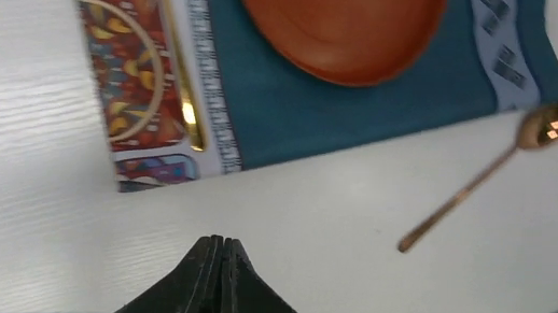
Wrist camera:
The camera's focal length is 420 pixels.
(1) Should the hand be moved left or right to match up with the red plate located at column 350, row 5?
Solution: right
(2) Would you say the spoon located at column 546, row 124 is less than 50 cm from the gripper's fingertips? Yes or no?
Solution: yes
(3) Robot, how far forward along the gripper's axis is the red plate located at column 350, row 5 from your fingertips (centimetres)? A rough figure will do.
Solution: 23
